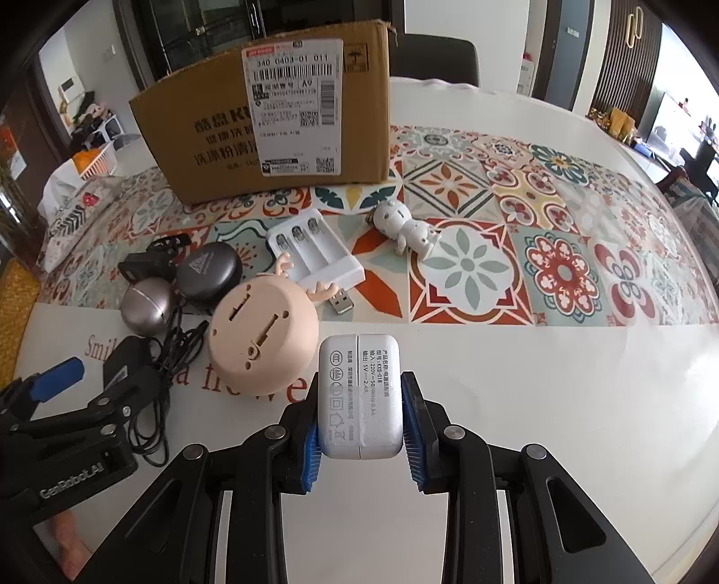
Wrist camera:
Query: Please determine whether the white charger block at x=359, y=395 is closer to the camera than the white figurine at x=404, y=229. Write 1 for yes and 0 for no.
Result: 1
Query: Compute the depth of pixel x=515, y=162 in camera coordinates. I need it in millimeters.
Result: 269 millimeters
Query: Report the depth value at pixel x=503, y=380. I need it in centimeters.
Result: 15.4 centimeters
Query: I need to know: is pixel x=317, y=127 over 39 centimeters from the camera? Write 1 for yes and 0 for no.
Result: 0
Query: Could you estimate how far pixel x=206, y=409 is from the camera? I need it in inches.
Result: 6.1 inches
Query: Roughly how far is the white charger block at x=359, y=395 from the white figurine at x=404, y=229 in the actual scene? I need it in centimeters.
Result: 13.7 centimeters
